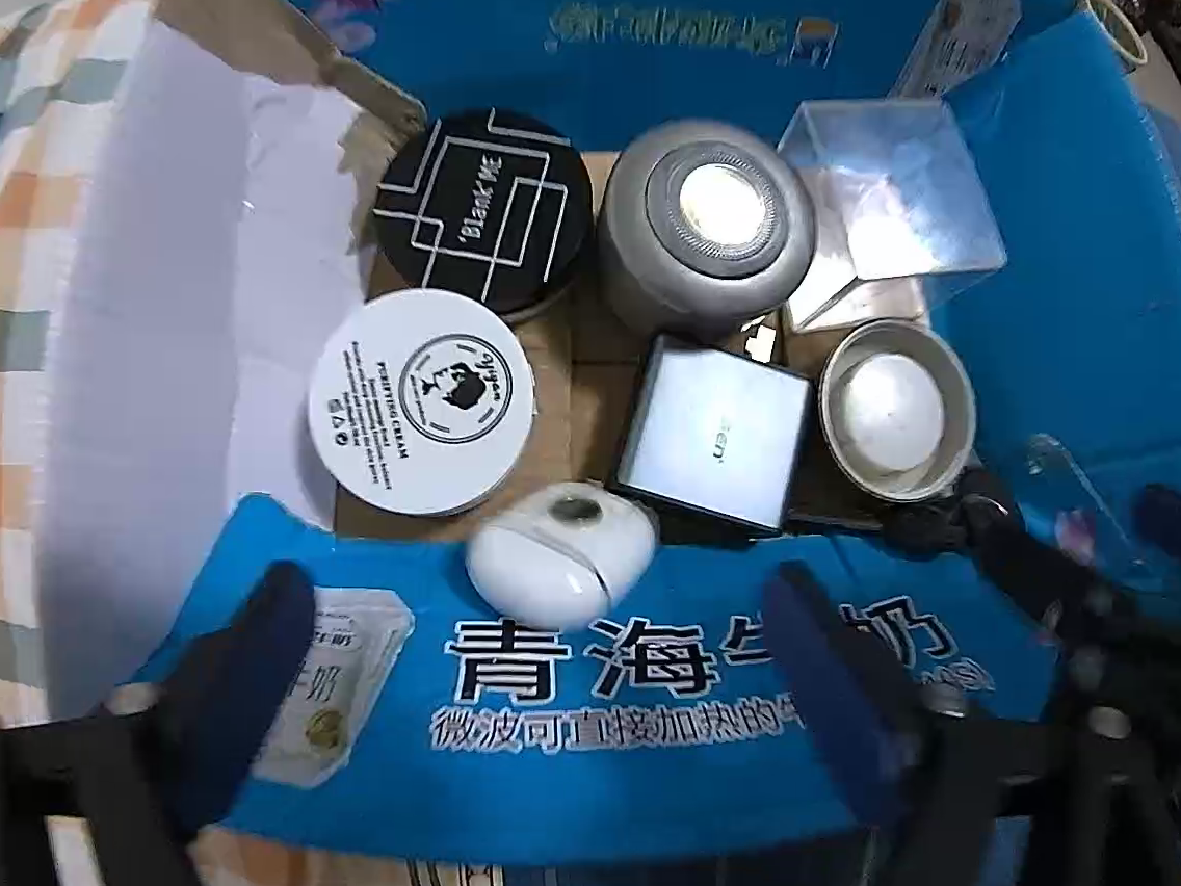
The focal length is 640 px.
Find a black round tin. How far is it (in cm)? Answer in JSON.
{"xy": [484, 209], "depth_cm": 19.9}
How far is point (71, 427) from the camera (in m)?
0.119
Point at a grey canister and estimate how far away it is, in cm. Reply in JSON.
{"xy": [702, 226], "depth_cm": 17.6}
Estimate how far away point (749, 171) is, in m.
0.180
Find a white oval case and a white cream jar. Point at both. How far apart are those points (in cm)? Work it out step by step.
White oval case: at (560, 552), depth ≈ 16.8 cm
White cream jar: at (420, 400), depth ≈ 17.7 cm
Offset in the image plane ≈ 5.6 cm
Depth offset = 17.7 − 16.8 = 0.9 cm
Total distance = √(offset in the image plane² + depth offset²) = √(5.6² + 0.9²) = 5.7 cm
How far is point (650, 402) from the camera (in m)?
0.191
